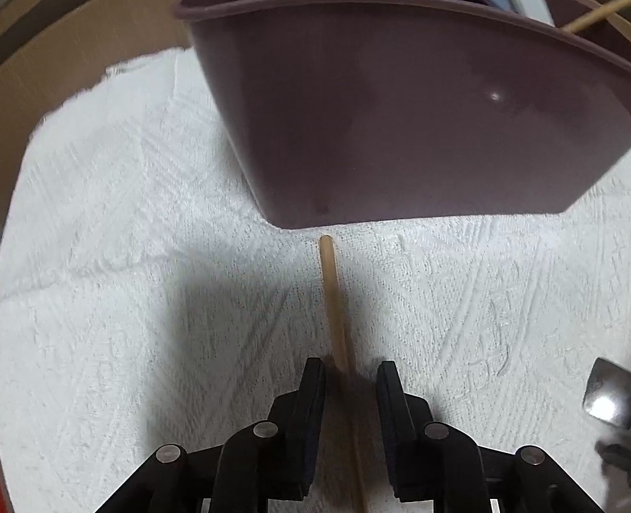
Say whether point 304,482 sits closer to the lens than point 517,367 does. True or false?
True
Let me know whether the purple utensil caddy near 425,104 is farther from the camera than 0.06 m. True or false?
True
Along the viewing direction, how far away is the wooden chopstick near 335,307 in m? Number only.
0.131
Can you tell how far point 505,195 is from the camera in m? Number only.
0.128
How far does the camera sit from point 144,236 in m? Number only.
0.149
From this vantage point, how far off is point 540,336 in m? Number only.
0.121
